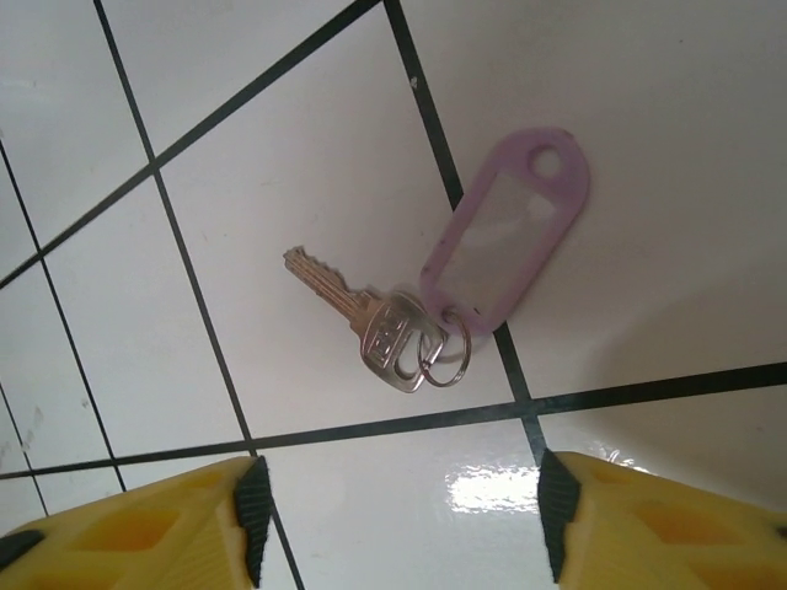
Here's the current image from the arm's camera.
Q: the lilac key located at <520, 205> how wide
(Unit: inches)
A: Around 0.9 in
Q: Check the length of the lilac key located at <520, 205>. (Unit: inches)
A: Around 1.9 in
